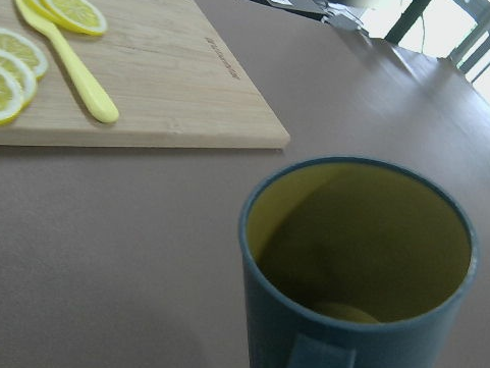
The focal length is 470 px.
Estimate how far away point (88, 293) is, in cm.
26.5
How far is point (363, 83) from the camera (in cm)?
78.7
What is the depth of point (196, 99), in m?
0.435
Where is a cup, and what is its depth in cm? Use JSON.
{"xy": [361, 253], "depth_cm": 19.6}
